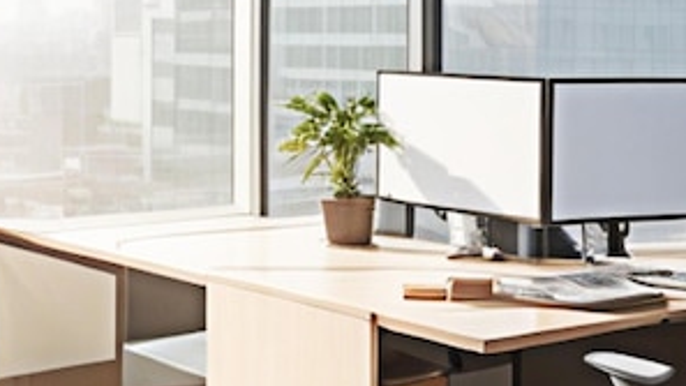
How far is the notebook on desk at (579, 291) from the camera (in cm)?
284.6
